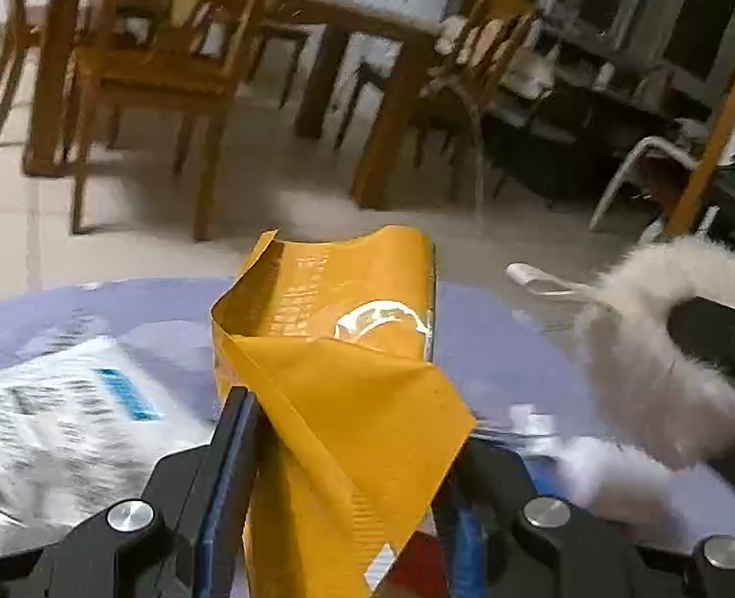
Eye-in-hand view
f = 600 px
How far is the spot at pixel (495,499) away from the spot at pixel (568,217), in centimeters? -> 358.1 centimeters.
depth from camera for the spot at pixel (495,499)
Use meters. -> 0.083 meters.
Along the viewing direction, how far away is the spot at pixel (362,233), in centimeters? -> 236.0 centimeters.
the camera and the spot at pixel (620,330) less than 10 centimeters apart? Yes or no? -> No.
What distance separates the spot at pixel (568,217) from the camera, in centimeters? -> 343.0 centimeters.
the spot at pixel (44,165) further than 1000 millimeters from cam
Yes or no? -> Yes.
